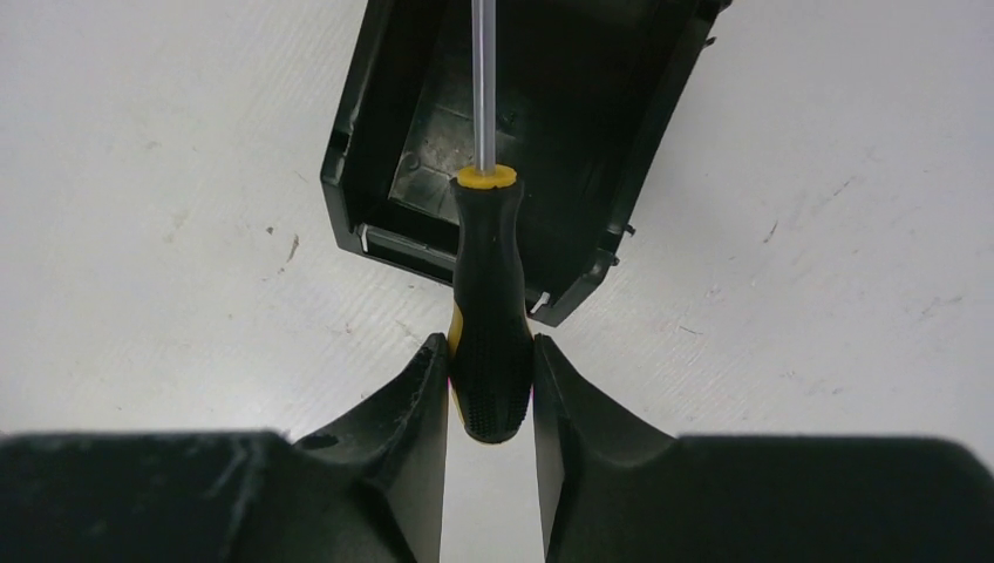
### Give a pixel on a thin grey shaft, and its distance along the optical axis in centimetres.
(482,83), 11.4cm

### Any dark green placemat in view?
No

